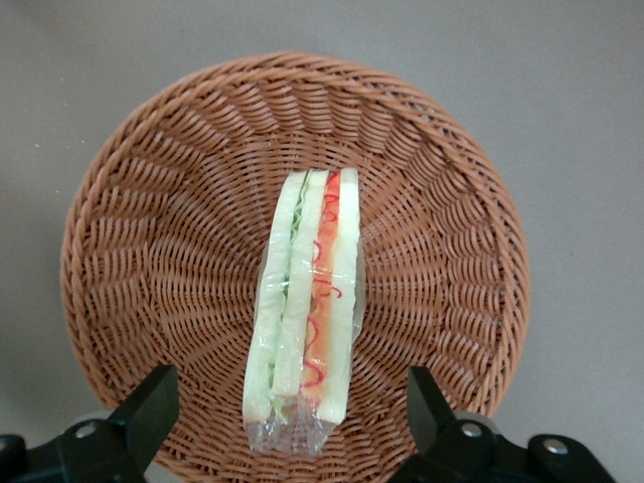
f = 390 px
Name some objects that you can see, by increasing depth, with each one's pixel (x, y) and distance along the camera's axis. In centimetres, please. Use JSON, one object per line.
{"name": "wrapped sandwich", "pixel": [309, 307], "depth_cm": 18.9}
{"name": "brown wicker basket", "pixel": [165, 235], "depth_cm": 28.4}

